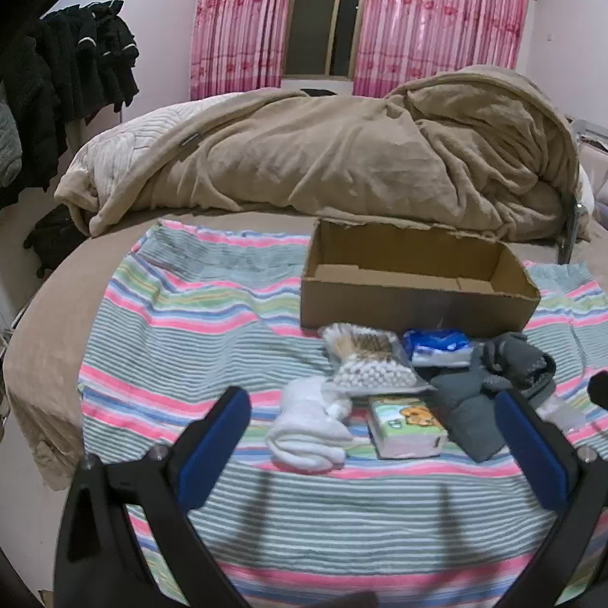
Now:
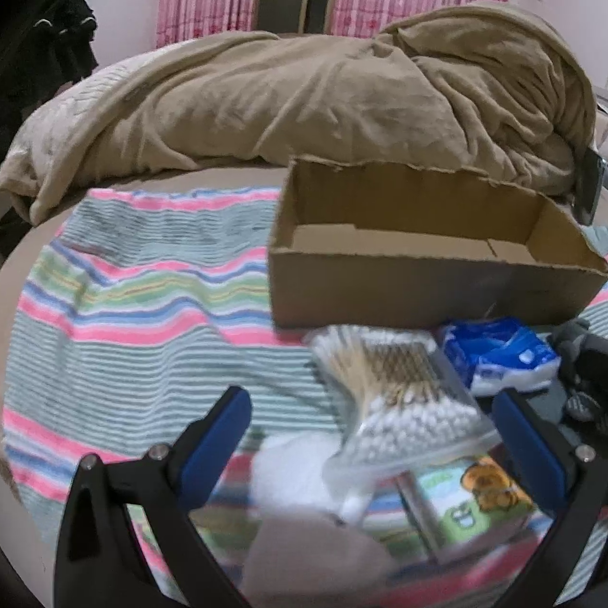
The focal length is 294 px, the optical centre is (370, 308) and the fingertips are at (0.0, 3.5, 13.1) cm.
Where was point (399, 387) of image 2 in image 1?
[367, 352]
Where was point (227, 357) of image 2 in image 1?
[272, 338]
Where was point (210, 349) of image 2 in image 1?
[261, 333]
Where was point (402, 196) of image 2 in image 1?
[392, 247]
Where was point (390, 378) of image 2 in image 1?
[363, 348]
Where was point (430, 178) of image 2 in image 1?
[411, 234]
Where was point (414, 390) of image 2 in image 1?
[375, 354]
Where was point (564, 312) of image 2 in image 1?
[505, 328]
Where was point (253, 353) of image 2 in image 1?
[288, 338]
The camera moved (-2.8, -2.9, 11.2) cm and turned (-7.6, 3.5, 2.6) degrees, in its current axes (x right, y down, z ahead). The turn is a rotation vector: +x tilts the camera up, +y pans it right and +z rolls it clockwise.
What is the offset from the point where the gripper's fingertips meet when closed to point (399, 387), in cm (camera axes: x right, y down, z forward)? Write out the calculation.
In image 1: (367, 352)
Lens distortion: small
With the camera's turn undone = (367, 352) rotated by (7.6, -3.5, -2.6) degrees = (350, 313)
Shift in y = 313 - 387 = -74 px
Pixels from centre = 313 - 308 = 5 px
Depth = (focal length * move down - pixels from centre * move ahead) / shift = (294 * (-2.9) - 5 * 11.2) / (-74) = (-852.6 - 56) / (-74) = -908.6 / (-74) = 12.3 cm
Right of the camera = (x - centre x) * depth / focal length = (399 - 370) * 12.3 / 294 = 1.2 cm
Down from the camera = (y - centre y) * depth / focal length = (387 - 308) * 12.3 / 294 = 3.3 cm
Offset = (right, down, depth) - fingertips = (1.2, 3.3, 12.3) - (0.0, 3.5, 13.1) = (1.2, -0.2, -0.8) cm
Between the fingers? yes
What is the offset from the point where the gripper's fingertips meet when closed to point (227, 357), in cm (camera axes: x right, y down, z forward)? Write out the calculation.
In image 1: (272, 338)
Lens distortion: significant, but it mostly cancels in the depth
With the camera's turn undone = (272, 338) rotated by (7.6, -3.5, -2.6) degrees = (253, 304)
Shift in y = 304 - 357 = -53 px
Pixels from centre = 304 - 308 = -4 px
Depth = (focal length * move down - pixels from centre * move ahead) / shift = (294 * (-2.9) - (-4) * 11.2) / (-53) = (-852.6 - (-44.8)) / (-53) = -807.8 / (-53) = 15.2 cm
Right of the camera ~ -8.1 cm
Down from the camera ~ 2.8 cm
Offset = (right, down, depth) - fingertips = (-8.1, 2.8, 15.2) - (0.0, 3.5, 13.1) = (-8.1, -0.7, 2.1) cm
Between the fingers? no
